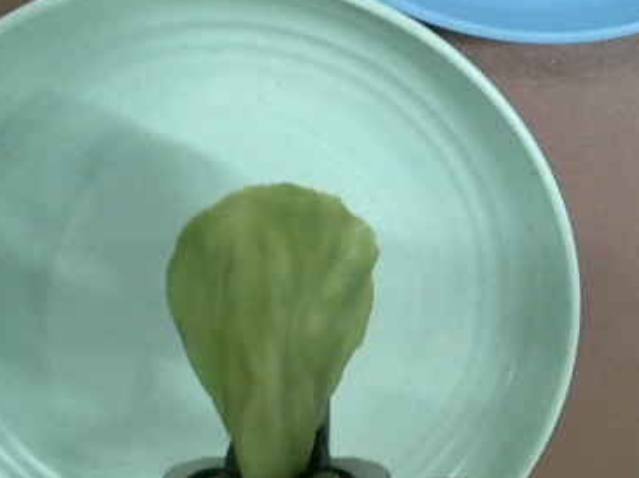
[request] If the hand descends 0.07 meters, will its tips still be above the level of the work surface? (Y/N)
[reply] N
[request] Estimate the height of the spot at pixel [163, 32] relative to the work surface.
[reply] 0.018 meters
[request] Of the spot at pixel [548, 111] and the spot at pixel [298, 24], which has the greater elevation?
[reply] the spot at pixel [298, 24]
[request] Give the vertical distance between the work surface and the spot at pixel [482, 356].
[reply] 0.018 meters
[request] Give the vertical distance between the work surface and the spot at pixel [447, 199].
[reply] 0.018 meters
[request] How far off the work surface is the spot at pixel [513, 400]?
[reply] 0.024 meters
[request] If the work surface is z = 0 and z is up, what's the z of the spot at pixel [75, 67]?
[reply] 0.015 meters
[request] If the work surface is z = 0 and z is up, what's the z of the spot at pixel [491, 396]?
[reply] 0.021 meters
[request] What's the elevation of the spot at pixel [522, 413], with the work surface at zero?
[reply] 0.027 meters
